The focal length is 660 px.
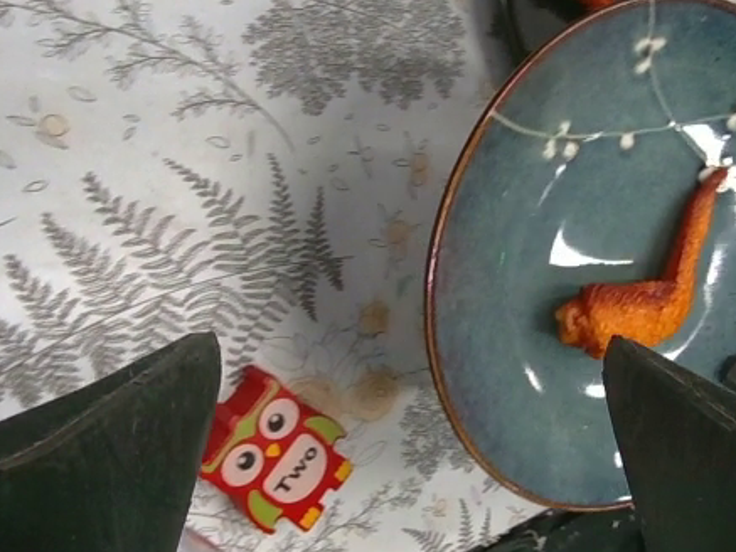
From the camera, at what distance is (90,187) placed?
23.9cm

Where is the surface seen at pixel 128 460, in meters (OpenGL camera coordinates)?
(-0.038, -0.029, -0.108)

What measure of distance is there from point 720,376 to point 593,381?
7.4cm

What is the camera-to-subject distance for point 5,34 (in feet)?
0.712

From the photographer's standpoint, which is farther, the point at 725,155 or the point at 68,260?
the point at 725,155

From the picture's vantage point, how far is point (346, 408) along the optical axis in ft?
1.058

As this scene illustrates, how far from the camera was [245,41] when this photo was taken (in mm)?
264

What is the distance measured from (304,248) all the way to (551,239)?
10.8 cm

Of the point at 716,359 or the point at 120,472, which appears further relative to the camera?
the point at 716,359

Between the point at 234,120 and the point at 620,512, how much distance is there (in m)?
0.424

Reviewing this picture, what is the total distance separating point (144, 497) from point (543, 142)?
0.177 m

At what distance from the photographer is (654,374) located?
11.6 centimetres

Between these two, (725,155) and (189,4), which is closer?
(189,4)

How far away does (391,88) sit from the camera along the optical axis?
12.14 inches

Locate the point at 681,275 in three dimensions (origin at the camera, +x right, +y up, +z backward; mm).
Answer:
(130, 0, -265)

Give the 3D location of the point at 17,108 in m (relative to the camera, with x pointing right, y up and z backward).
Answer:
(-0.114, 0.055, -0.223)

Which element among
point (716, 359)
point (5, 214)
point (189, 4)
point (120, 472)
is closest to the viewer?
point (120, 472)

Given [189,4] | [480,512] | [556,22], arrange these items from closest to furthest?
[189,4] < [556,22] < [480,512]

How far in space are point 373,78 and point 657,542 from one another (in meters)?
0.239

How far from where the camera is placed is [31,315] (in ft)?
0.769

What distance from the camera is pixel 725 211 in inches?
11.13

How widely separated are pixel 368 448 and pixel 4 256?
18.6 centimetres

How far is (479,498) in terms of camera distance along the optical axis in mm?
392
